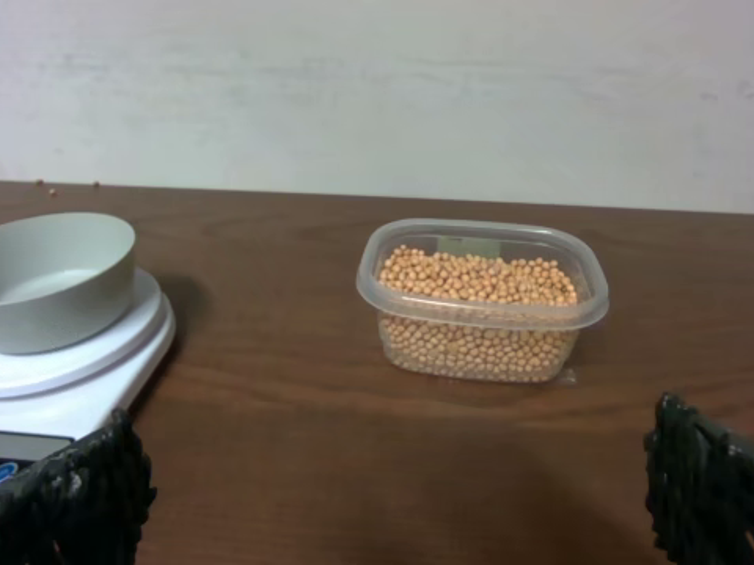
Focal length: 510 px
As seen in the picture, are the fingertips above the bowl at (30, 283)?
No
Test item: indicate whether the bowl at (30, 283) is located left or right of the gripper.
Left
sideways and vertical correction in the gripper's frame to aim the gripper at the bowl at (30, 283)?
Left by 258 mm / down by 82 mm
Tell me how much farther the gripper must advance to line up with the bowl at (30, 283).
Approx. 256 mm
